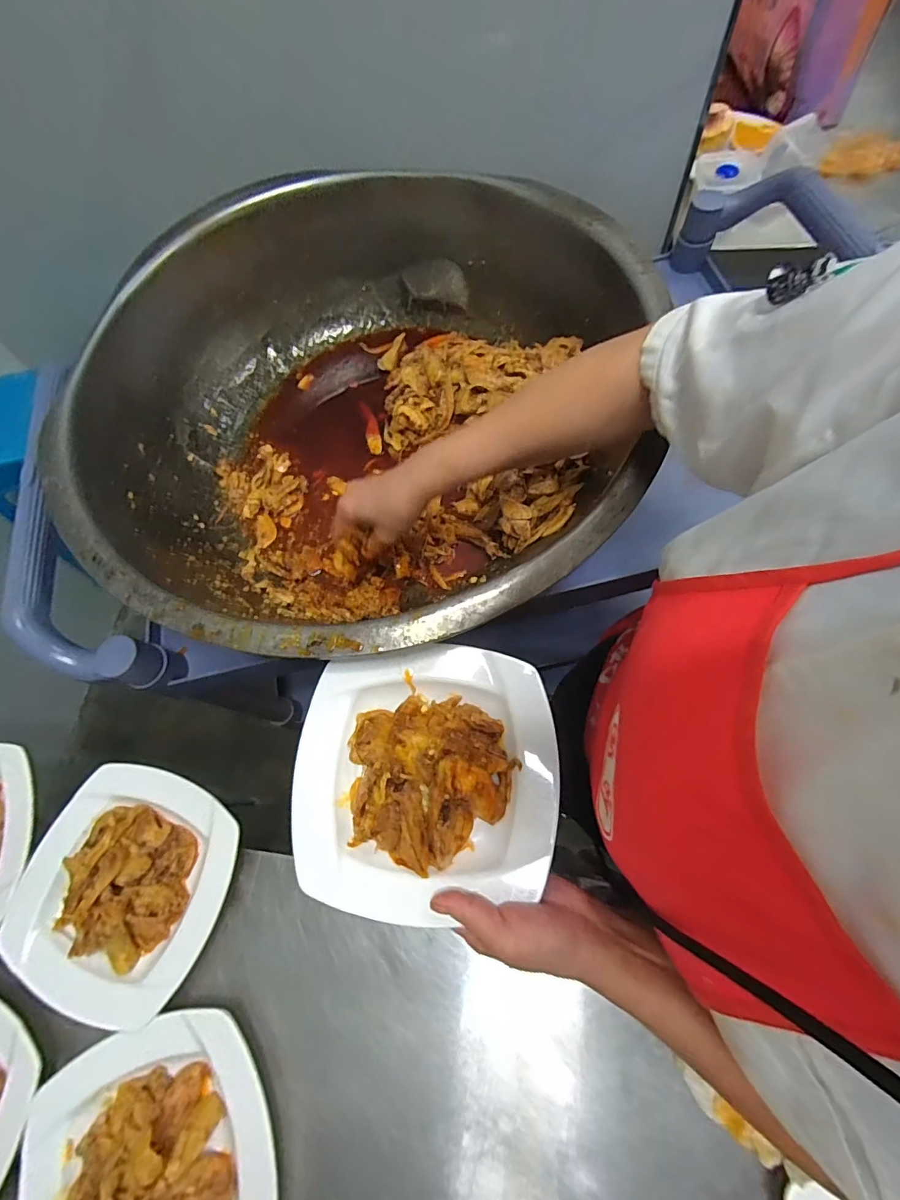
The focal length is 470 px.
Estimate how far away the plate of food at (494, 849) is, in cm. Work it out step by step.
Edge pixels: (434, 646), (434, 928)
True size ≈ 22.1 cm
Apparent size = 928 − 646 = 282 px
Distance = focal length × true size / apparent size = 470 × 22.1 / 282 = 36.8 cm
